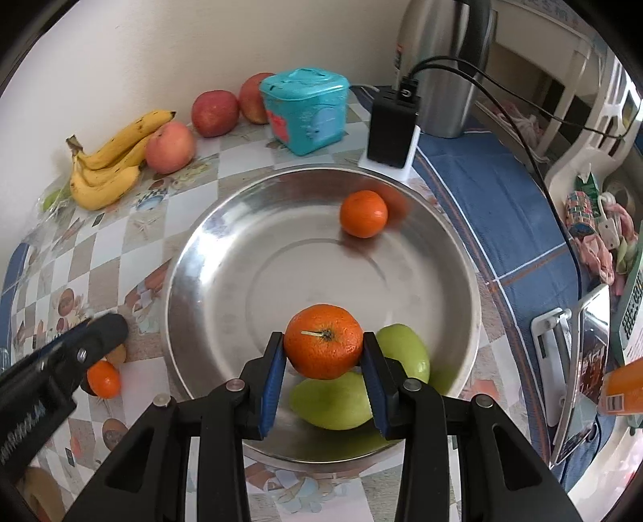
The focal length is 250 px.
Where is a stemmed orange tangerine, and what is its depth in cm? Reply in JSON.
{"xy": [324, 341], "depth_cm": 10.2}
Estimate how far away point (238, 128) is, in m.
0.302
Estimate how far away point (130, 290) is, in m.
0.199
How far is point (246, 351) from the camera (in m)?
0.175
